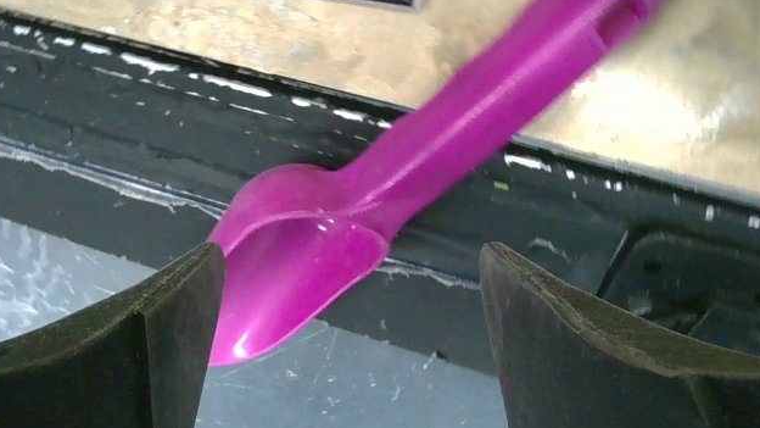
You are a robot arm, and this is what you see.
<question>Can you tell me the distance from the gripper's fingers to the magenta scoop? Report lengths in centimetres.</question>
<answer>Distance is 3.4 cm.</answer>
<question>How far apart are the fingertips and the handle located at (588, 14)? Report lengths in centimetres.</question>
<answer>Something like 9.3 cm.</answer>
